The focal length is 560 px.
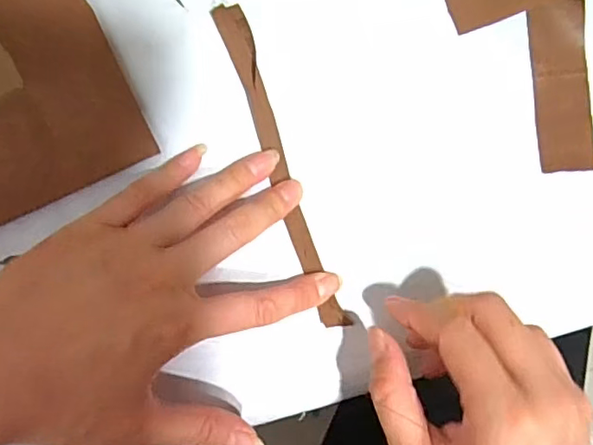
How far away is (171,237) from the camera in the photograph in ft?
0.858

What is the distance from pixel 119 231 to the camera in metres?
0.255

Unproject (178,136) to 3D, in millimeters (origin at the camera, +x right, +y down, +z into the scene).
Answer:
(-62, -45, 293)

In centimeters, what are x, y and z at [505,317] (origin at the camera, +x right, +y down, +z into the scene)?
(9.0, 4.1, 24.4)

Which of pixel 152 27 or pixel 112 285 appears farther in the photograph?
pixel 152 27

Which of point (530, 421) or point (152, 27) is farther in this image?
point (152, 27)

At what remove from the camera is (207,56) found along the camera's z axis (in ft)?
0.979

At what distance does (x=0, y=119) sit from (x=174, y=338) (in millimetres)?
145

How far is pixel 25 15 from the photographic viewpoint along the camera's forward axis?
0.287 m

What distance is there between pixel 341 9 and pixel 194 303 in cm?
17.8

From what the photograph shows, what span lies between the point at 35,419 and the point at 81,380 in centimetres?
2.2

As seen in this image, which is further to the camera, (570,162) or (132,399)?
(570,162)

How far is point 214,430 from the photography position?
10.29 inches

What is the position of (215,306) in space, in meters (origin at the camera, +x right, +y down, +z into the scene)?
(-0.038, 0.039, 0.260)

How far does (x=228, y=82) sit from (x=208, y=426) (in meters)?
0.175

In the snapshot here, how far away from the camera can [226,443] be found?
0.860ft

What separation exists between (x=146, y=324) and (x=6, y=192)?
0.108 meters

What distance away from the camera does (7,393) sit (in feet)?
0.682

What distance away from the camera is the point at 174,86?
29.5cm

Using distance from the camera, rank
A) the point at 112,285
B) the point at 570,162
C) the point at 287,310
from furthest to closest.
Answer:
the point at 570,162
the point at 287,310
the point at 112,285

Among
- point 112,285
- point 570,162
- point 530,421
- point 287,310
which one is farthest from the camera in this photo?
point 570,162

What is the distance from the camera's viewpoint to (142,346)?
239 millimetres
